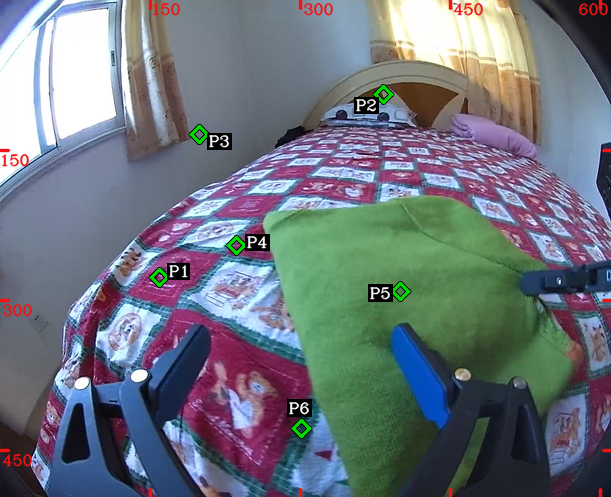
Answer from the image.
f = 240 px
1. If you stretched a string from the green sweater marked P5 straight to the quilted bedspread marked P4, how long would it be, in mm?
Between the green sweater marked P5 and the quilted bedspread marked P4, the distance is 209 millimetres.
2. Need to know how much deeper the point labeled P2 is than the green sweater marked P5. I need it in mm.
From the viewpoint, the point labeled P2 is farther than the green sweater marked P5 by approximately 1179 millimetres.
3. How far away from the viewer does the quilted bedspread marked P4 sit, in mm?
The estimated depth of the quilted bedspread marked P4 from the camera is 284 millimetres.
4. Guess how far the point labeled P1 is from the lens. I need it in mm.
The scene depth at the point labeled P1 is 248 millimetres.
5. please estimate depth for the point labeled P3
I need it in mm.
The image puts the point labeled P3 at a depth of 1241 millimetres.
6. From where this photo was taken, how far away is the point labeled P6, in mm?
The image puts the point labeled P6 at a depth of 116 millimetres.
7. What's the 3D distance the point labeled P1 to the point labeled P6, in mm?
The point labeled P1 and the point labeled P6 sit about 230 millimetres from each other.
